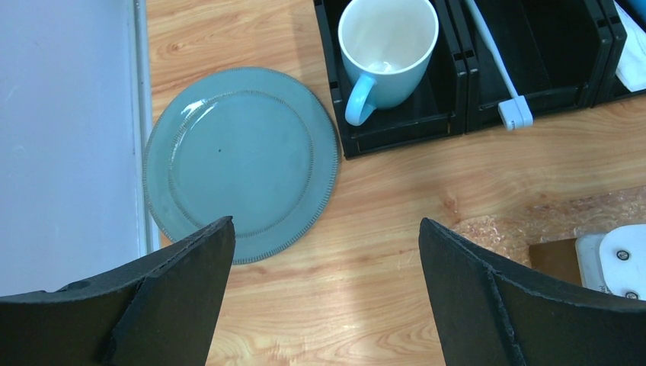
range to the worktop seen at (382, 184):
35.5 cm
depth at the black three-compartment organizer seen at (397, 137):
32.7 cm
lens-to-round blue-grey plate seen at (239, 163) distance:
37.1 cm
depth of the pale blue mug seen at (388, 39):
33.0 cm
